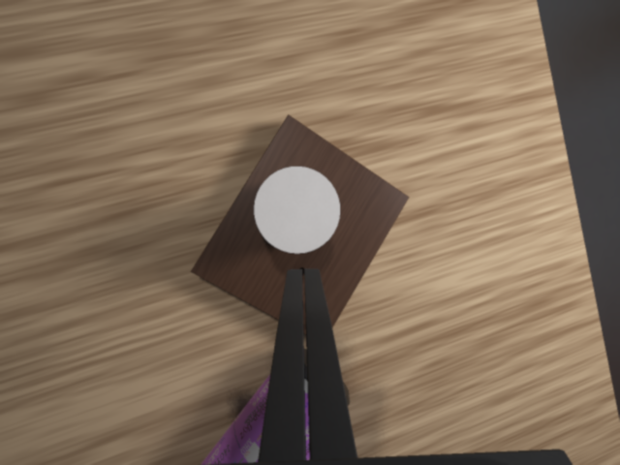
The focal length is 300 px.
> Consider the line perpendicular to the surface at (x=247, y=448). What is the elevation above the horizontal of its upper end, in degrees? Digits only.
47
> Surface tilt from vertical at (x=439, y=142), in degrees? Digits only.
90
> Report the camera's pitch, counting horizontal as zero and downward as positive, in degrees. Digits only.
80
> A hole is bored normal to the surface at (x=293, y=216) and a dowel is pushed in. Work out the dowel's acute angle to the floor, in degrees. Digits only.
90
